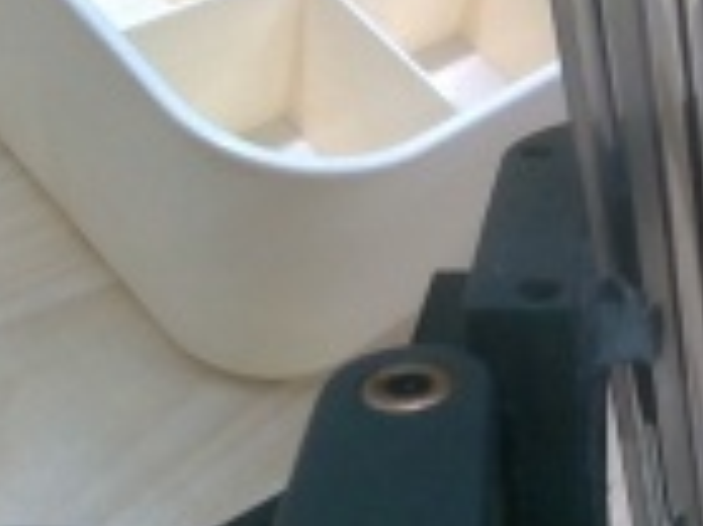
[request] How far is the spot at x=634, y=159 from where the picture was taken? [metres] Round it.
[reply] 0.07 metres.
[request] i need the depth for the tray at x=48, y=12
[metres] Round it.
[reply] 0.19 metres.
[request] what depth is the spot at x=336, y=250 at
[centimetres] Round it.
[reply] 19 centimetres.
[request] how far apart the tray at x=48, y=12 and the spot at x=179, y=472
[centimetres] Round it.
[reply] 9 centimetres.
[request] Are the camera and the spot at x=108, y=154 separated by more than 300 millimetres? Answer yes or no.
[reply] No.
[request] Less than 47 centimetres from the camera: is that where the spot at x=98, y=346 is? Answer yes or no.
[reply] Yes.
